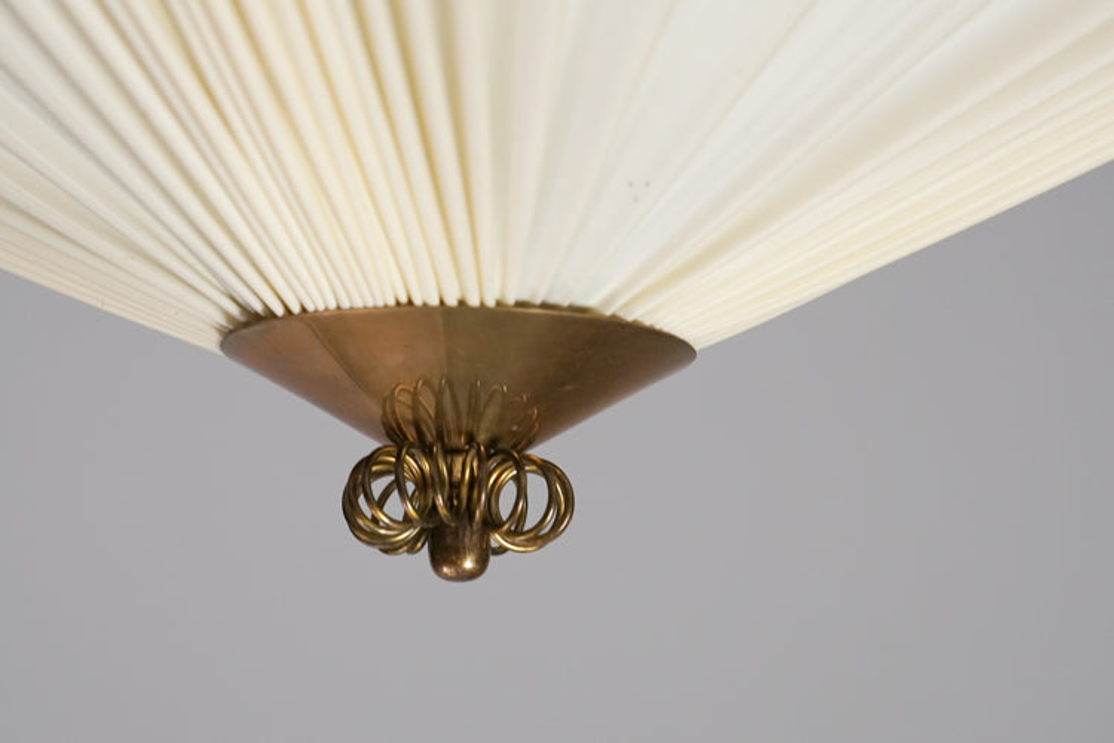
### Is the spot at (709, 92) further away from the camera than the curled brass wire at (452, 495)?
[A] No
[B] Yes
[A]

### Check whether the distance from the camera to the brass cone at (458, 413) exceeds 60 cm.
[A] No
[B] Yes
[A]

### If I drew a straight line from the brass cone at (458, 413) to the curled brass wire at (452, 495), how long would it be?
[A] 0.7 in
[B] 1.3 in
[A]

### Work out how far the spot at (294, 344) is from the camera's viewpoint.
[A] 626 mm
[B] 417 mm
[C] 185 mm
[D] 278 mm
[B]

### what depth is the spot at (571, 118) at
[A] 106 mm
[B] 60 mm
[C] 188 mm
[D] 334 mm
[D]

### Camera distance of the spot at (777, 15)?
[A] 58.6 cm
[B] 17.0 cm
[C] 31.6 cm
[C]

